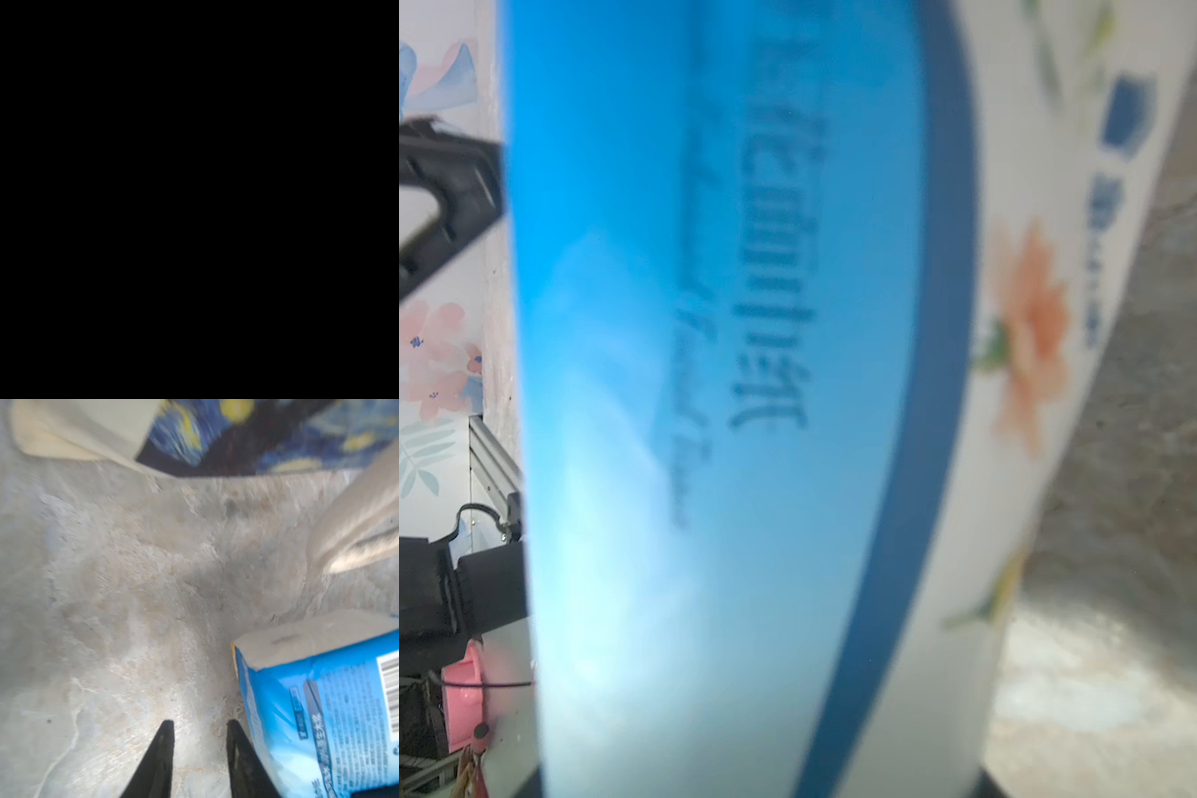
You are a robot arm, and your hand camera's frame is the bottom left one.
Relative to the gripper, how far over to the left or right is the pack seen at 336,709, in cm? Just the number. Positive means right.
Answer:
6.7
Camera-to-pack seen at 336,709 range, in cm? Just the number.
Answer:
11.2
